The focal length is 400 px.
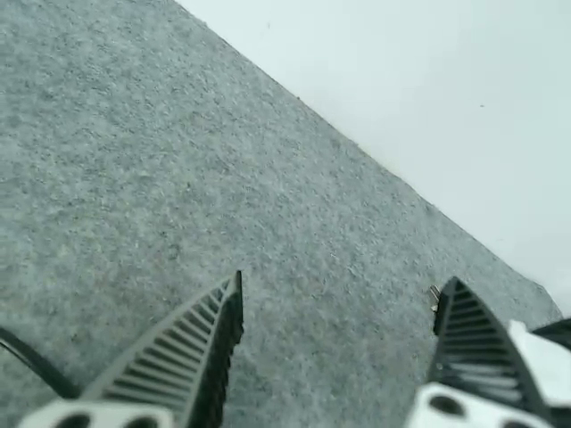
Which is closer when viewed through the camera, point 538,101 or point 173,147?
point 173,147

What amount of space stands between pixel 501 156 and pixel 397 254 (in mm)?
190

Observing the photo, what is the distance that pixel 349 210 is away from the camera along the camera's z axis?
30.2 cm

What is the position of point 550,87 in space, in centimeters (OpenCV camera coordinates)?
(23.6, -11.3, 35.6)

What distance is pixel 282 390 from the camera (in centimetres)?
19.5

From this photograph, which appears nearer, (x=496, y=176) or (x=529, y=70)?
(x=529, y=70)

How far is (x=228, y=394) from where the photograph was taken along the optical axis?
0.583 ft

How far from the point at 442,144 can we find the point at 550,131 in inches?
3.86

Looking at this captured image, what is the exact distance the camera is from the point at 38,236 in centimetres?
16.1

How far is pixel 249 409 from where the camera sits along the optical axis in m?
0.18

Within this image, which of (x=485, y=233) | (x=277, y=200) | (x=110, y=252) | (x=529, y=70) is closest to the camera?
(x=110, y=252)

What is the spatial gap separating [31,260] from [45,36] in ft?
0.42

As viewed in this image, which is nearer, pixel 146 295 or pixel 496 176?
pixel 146 295

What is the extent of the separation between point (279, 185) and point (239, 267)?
0.07 m

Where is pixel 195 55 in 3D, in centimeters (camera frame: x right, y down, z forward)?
(-6.1, -11.1, 28.0)

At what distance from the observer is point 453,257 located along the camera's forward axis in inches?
14.62

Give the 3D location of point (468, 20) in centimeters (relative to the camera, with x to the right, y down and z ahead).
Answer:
(14.9, -15.7, 32.5)

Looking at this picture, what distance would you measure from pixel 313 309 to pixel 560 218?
1.275 ft

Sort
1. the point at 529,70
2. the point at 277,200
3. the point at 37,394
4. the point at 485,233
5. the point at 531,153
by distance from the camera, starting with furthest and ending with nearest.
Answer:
the point at 485,233 > the point at 531,153 > the point at 529,70 > the point at 277,200 > the point at 37,394

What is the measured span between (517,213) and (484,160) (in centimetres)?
9.6

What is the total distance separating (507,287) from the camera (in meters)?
0.42

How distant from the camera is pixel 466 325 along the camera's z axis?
10.0 centimetres

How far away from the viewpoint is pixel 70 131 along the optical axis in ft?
0.63
